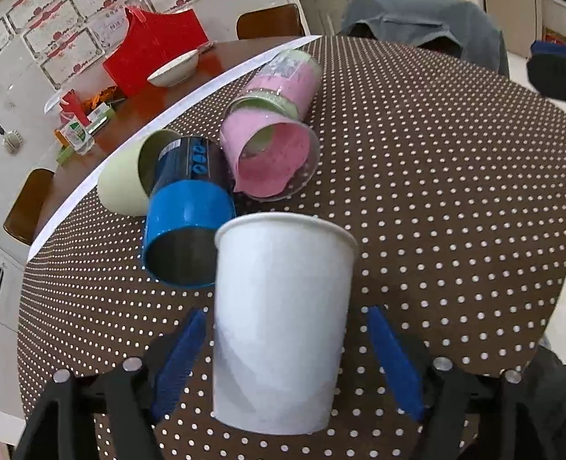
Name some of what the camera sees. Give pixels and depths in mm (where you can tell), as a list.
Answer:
- blue cylinder (186,228)
- pink cup (271,158): 195 mm
- pale green cup (123,187): 210 mm
- white paper cup (281,328): 91 mm

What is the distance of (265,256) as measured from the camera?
100mm

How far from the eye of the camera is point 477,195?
159 mm

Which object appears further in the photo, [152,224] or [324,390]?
[152,224]

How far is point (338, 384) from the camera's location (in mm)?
123

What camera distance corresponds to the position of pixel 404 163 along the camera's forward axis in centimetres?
19.8

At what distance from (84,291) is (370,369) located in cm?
29.1

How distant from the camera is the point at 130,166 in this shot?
198 mm

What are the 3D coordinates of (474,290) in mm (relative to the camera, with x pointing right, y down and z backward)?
(113, 34, -125)

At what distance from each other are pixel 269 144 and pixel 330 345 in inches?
5.79

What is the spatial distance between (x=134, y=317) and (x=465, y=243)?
25.7 centimetres

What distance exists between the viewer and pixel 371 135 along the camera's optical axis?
230 millimetres

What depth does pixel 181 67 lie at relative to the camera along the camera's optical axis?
0.584 m

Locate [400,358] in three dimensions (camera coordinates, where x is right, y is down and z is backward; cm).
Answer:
(4.0, 4.3, -7.7)

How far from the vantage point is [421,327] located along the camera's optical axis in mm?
126

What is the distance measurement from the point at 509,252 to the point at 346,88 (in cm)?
26.7

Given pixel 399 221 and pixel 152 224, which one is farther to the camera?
pixel 399 221

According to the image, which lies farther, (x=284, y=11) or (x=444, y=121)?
(x=284, y=11)
